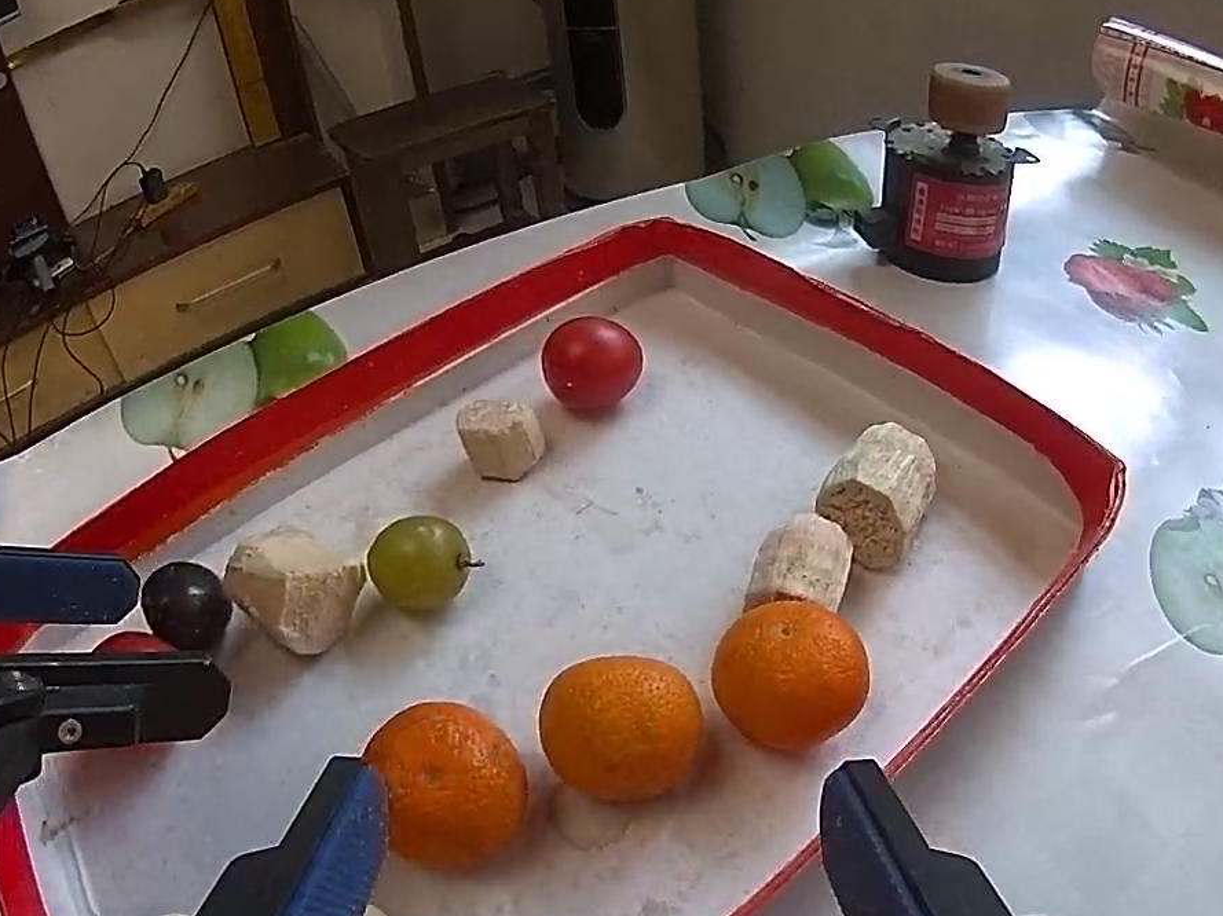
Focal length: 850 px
Input: In a vertically flipped version of this photo, is the green grape near (417, 561) on the right or left?
Output: left
Input: Suppose a coordinate system puts the green grape near (417, 561) at a higher x than the dark plum. Toward which image side, right or left, does x increase?
Output: right
Input: In a horizontally flipped copy of this photo, is the cork lid to the right or left of the dark plum?
Output: left
